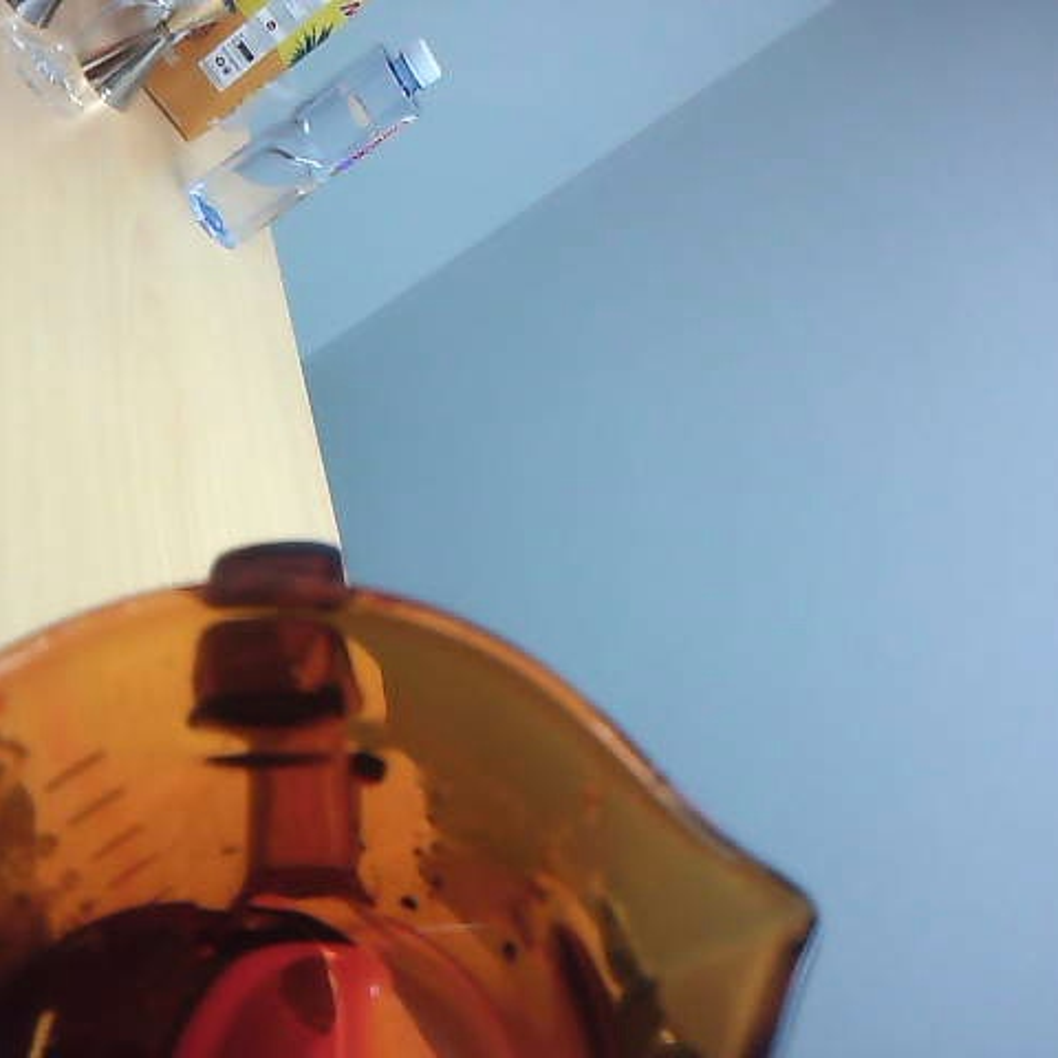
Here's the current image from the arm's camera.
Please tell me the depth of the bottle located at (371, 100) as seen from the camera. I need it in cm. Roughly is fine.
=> 79 cm.
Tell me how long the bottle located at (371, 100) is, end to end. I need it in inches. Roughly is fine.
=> 9 in.
